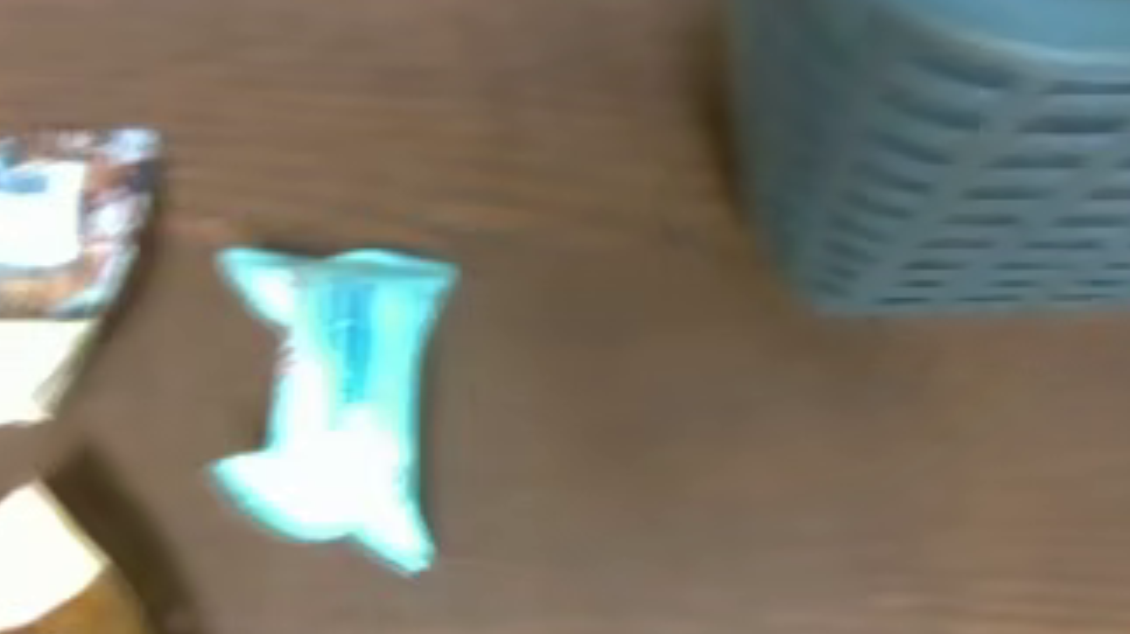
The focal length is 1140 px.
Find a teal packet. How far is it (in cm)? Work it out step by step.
Location: (320, 488)
Opposite edges: (313, 540), (338, 257)
Size in the image = √((338 - 313)² + (540 - 257)²) = 284 px
True size ≈ 10.7 cm
Distance = focal length · true size / size in the image = 1140 · 10.7 / 284 = 43.0 cm
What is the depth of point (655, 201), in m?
0.490
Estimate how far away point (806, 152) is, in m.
0.343
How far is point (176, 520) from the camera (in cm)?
43.3
